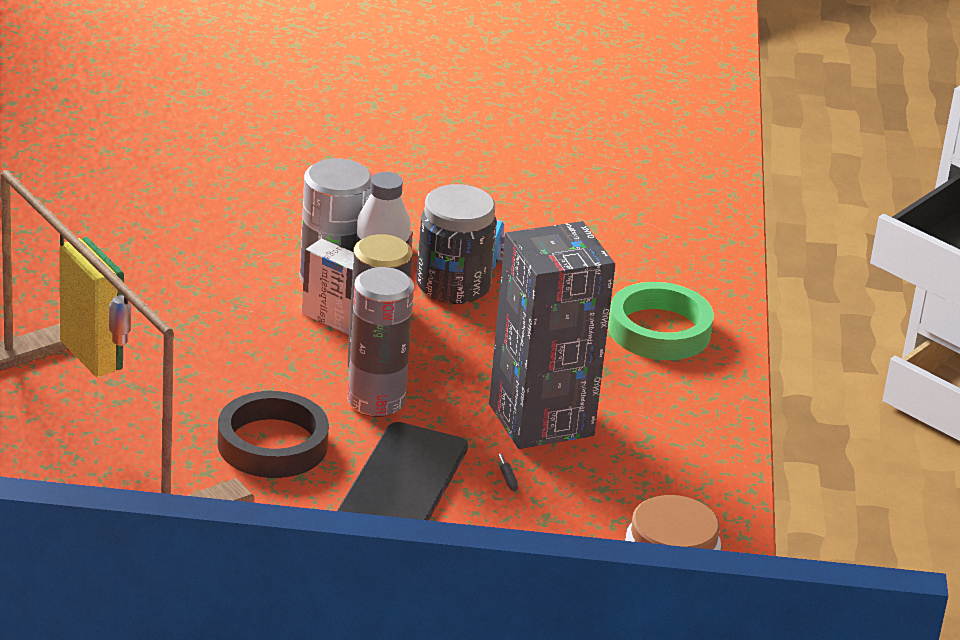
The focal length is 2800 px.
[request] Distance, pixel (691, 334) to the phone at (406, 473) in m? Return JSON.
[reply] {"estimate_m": 0.35}
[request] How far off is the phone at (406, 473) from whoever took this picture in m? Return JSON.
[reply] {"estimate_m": 2.47}
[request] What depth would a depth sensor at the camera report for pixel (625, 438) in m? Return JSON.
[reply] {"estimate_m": 2.56}
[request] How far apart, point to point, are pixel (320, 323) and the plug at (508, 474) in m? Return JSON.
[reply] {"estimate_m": 0.29}
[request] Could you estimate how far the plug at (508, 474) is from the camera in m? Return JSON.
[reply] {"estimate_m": 2.48}
